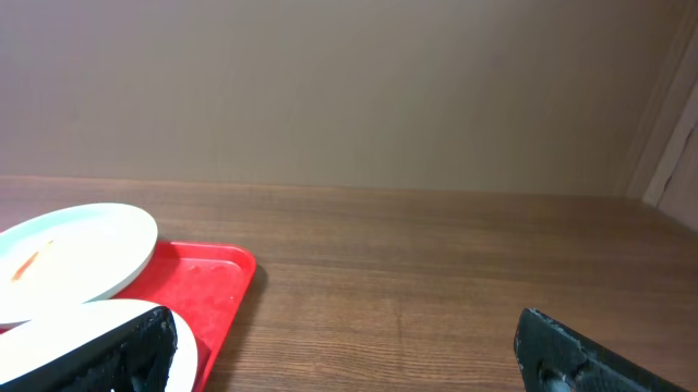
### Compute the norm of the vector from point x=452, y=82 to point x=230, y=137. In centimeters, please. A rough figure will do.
about 38 cm

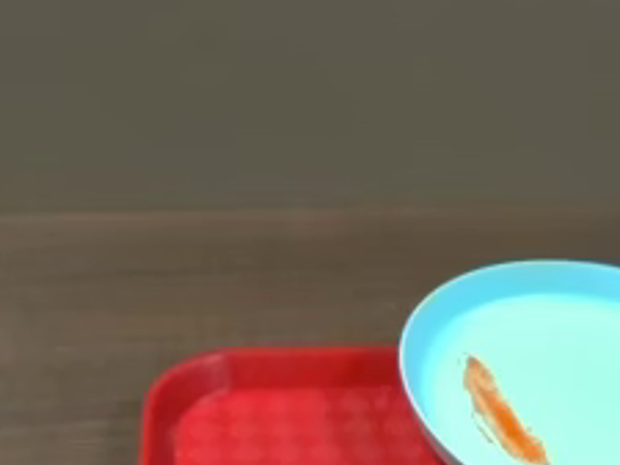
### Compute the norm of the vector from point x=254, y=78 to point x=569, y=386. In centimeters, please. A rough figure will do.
about 29 cm

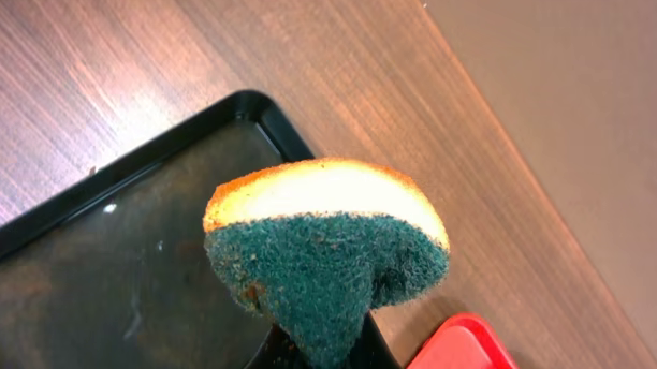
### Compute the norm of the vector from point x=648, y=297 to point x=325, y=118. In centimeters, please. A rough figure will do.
about 49 cm

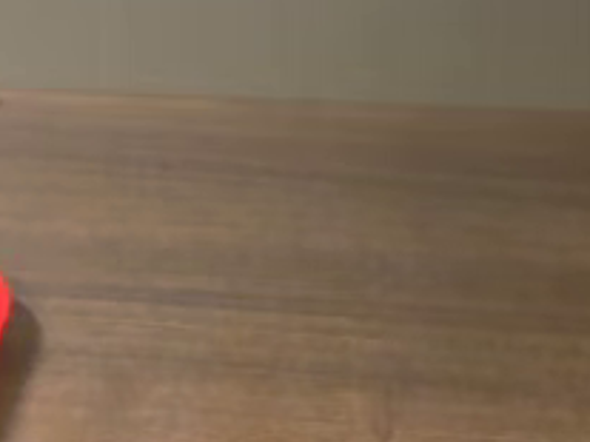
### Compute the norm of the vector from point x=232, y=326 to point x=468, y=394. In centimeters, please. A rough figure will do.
about 10 cm

